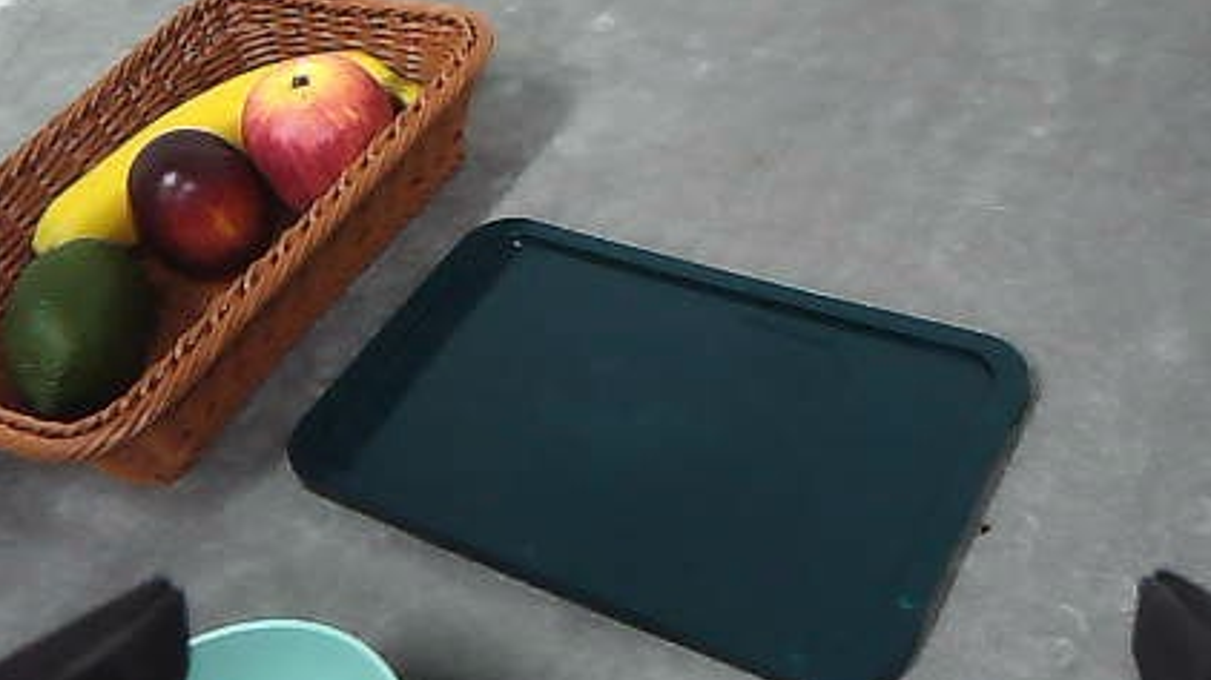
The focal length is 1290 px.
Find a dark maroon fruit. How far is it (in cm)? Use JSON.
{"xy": [202, 196], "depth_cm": 57.1}
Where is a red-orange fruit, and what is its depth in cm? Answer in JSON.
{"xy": [317, 130], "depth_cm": 57.6}
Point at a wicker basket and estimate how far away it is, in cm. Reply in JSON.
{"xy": [337, 236], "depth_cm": 56.4}
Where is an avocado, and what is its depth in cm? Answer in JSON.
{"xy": [78, 325], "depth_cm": 53.1}
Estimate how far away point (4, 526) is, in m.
0.529
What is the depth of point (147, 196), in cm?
57.4
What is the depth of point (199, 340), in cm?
49.7
